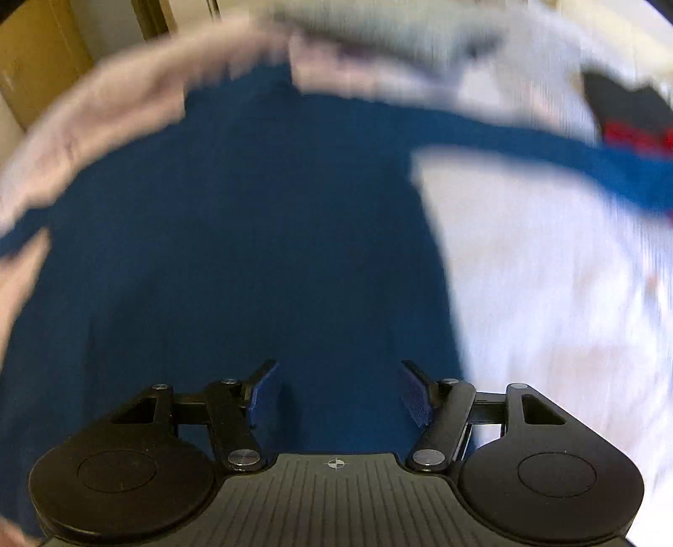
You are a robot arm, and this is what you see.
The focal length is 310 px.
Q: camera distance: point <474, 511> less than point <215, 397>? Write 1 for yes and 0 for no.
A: 1
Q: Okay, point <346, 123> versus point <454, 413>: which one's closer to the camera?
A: point <454, 413>
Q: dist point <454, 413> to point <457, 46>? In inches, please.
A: 19.3
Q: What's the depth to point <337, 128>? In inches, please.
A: 12.8
